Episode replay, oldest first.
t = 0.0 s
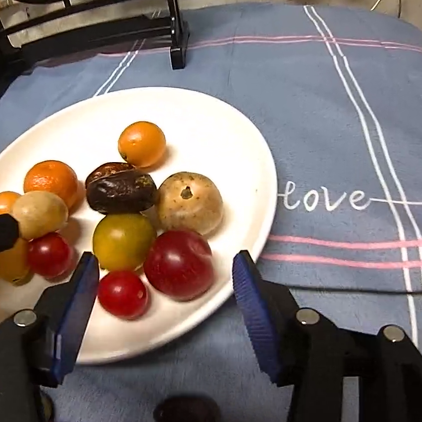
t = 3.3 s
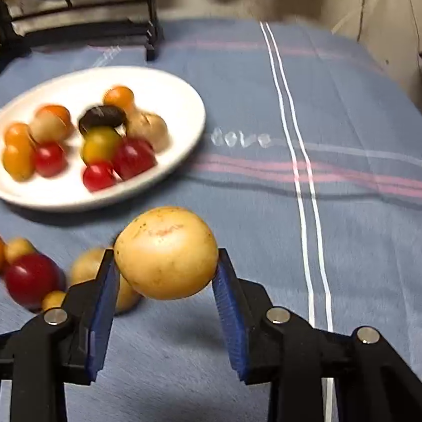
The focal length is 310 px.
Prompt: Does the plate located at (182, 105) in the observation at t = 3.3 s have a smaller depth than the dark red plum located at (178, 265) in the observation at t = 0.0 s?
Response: No

